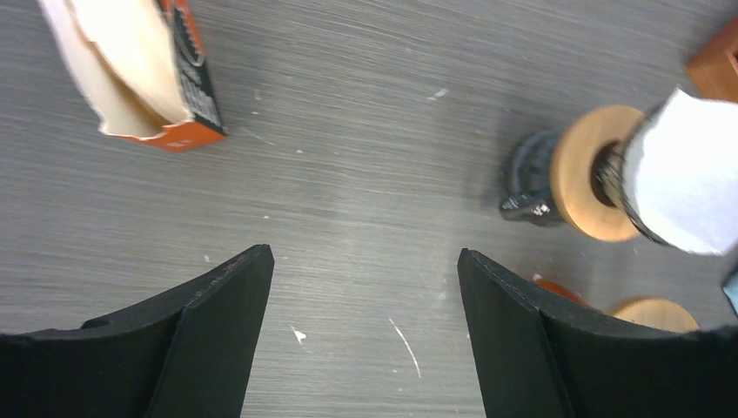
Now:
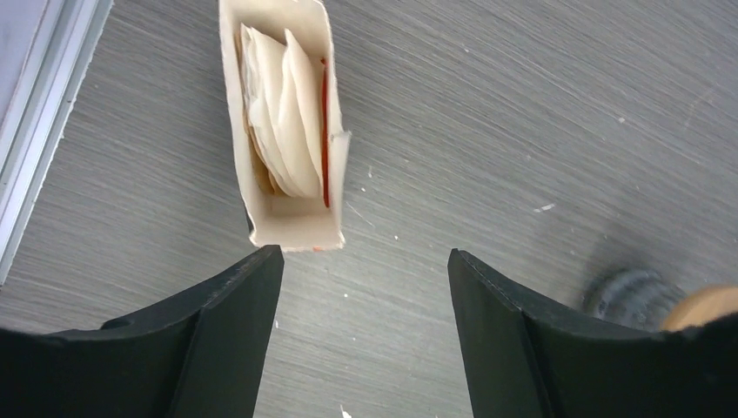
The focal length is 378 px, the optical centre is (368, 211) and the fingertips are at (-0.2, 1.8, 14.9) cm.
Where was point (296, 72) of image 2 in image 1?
out of view
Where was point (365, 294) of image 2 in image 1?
[285, 212]
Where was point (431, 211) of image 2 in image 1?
[327, 119]
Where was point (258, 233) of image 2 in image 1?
[110, 125]
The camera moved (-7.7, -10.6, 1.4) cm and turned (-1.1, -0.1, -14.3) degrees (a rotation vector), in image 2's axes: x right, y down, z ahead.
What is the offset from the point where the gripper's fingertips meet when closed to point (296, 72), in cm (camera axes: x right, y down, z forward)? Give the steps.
In image 1: out of view, so can't triangulate
Estimated depth ≈ 20.9 cm
Right of the camera = (x - centre x) * depth / focal length = (296 - 368) * 20.9 / 378 = -4.0 cm
Down from the camera = (y - centre y) * depth / focal length = (72 - 211) * 20.9 / 378 = -7.7 cm
From the fingertips = (right, down, depth) - fingertips = (-4.0, -7.7, 20.9) - (-0.2, 1.8, 14.9) = (-3.8, -9.5, 6.0) cm
Between the fingers? no
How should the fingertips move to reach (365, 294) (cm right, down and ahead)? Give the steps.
In image 1: (285, 212)
Lens distortion: small
Without the rotation = (285, 212) rotated by (1.1, 0.1, 14.3) degrees = (289, 184)
Disparity in y = 184 - 294 = -110 px
Pixels from centre = 184 - 211 = -27 px
Depth = (focal length * move down - pixels from centre * move ahead) / disparity = (378 * (-10.6) - (-27) * 1.4) / (-110) = (-4006.8 - (-37.8)) / (-110) = -3969 / (-110) = 36.1 cm
Right of the camera = (x - centre x) * depth / focal length = (365 - 368) * 36.1 / 378 = -0.3 cm
Down from the camera = (y - centre y) * depth / focal length = (294 - 211) * 36.1 / 378 = 7.9 cm
From the fingertips = (right, down, depth) - fingertips = (-0.3, 7.9, 36.1) - (-0.2, 1.8, 14.9) = (-0.1, 6.1, 21.2) cm
Between the fingers? no
